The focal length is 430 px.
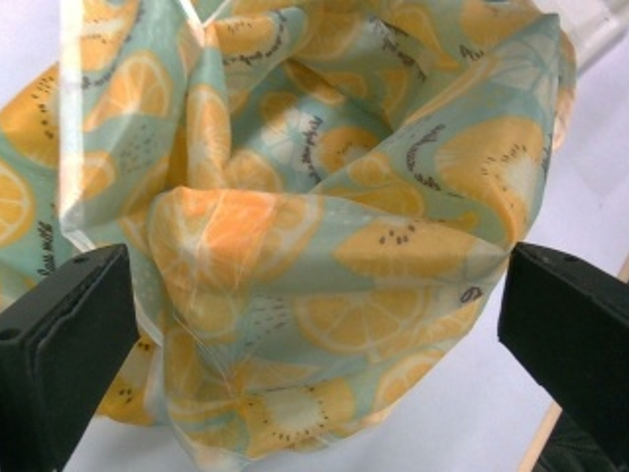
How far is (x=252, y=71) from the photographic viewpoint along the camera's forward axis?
173mm

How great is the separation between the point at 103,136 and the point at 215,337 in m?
0.06

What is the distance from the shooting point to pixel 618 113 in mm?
404

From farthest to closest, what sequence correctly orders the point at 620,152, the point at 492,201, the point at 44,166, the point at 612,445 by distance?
the point at 620,152 > the point at 44,166 > the point at 492,201 > the point at 612,445

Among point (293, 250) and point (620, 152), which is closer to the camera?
point (293, 250)

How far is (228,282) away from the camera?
9.8cm

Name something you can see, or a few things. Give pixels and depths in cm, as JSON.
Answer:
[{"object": "patterned bag", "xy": [321, 225], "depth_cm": 9.8}]

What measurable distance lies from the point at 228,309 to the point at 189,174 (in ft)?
0.15

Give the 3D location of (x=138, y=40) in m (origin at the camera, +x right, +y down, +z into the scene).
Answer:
(-0.049, -0.054, 0.113)

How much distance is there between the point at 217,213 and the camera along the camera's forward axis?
0.325ft

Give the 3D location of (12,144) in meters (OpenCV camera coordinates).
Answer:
(-0.102, -0.031, 0.135)

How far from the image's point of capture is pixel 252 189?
0.704ft

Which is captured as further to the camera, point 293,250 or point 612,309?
point 293,250

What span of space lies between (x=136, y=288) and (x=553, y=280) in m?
0.09

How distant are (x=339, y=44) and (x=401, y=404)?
0.614ft

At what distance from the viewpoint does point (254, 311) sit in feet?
0.33

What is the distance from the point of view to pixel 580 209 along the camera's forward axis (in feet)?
1.08

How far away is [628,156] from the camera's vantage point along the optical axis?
1.261 feet
